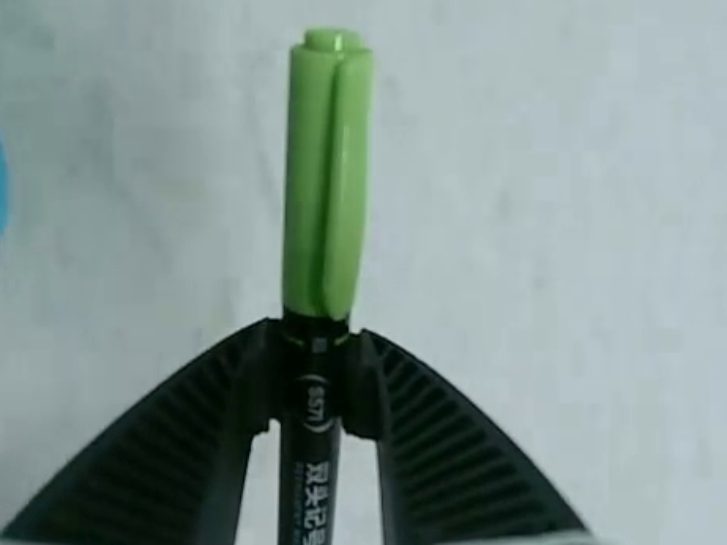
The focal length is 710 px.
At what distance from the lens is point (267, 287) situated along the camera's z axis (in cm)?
21.2

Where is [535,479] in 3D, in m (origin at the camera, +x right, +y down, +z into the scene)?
(0.023, 0.028, 0.098)

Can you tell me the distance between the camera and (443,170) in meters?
0.211

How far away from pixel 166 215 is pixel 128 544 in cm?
13.7

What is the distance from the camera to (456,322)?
0.706 ft

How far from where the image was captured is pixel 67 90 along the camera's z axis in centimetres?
20.4

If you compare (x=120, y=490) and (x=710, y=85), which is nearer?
(x=120, y=490)

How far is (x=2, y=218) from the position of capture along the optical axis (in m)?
0.200

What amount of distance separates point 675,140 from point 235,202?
130mm

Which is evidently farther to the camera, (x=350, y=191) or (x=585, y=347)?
(x=585, y=347)

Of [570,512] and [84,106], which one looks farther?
[84,106]

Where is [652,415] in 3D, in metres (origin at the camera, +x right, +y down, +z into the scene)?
(0.086, 0.043, 0.222)

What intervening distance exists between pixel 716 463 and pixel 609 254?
0.072 metres

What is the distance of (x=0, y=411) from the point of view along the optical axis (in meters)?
0.210

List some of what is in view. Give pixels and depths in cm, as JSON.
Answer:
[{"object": "pen", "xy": [328, 174], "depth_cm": 11.8}]

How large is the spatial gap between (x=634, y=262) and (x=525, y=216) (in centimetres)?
3.5

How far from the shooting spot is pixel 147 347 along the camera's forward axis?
21.1 centimetres

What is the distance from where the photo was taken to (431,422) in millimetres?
110
